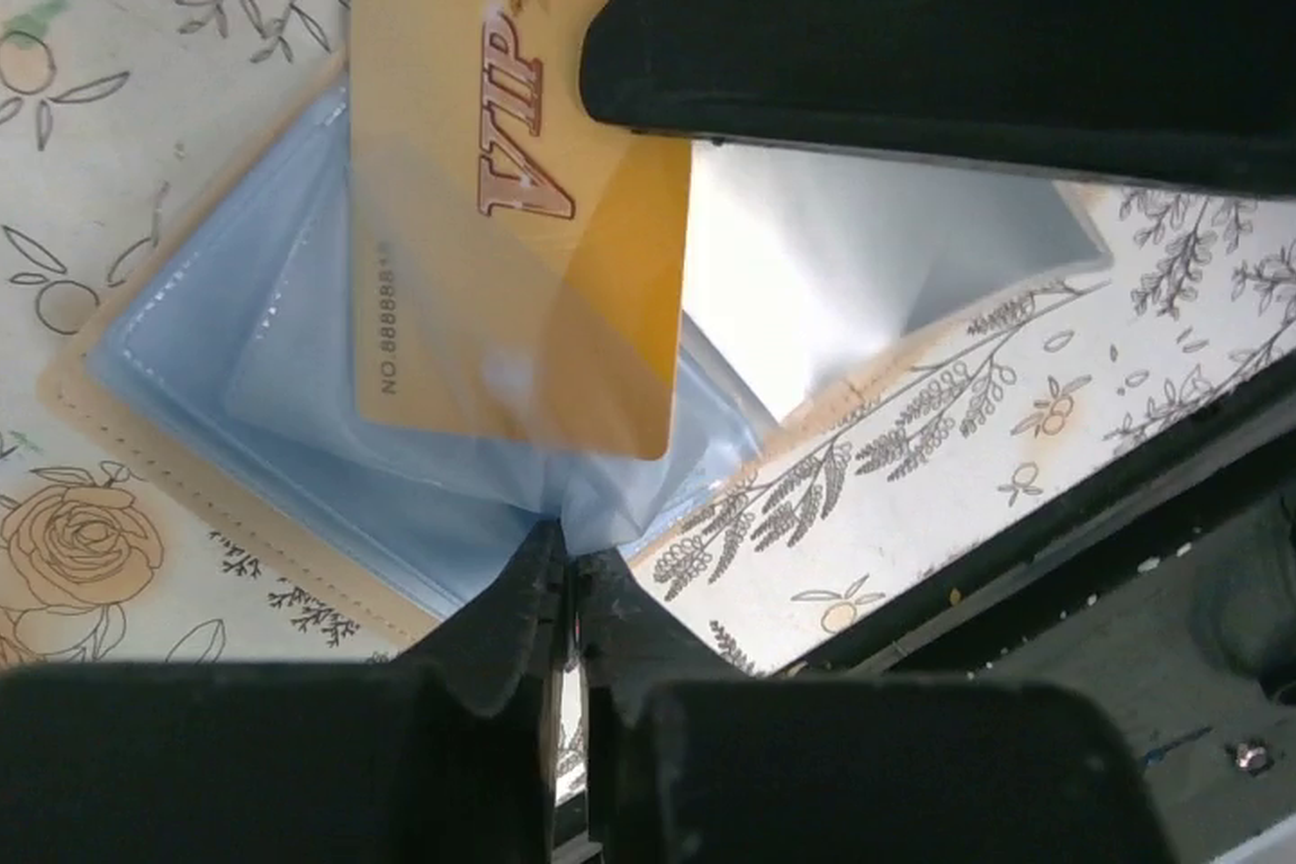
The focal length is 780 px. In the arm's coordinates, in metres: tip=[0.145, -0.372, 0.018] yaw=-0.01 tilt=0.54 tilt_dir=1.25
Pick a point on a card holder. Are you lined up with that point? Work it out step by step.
Card holder: at (227, 387)
Going straight down, the gripper lands at: (561, 518)
Offset right in the picture ≈ -0.059 m
Offset up in the picture ≈ 0.031 m
Picture right, in the arm's axes = (cos(yaw), sin(yaw)) = (cos(-0.01), sin(-0.01)) = (1.000, -0.010)
Picture up, in the arm's axes = (-sin(yaw), cos(yaw)) = (0.010, 1.000)
Move = offset right × picture right + offset up × picture up = -0.059 × (1.000, -0.010) + 0.031 × (0.010, 1.000) = (-0.059, 0.032) m
New position = tip + move = (0.145, -0.372) + (-0.059, 0.032) = (0.086, -0.340) m
Distance to move = √((-0.059)² + 0.032²) = 0.067 m
Lined up (within 0.02 m)? 0.067 ≥ 0.02, so no
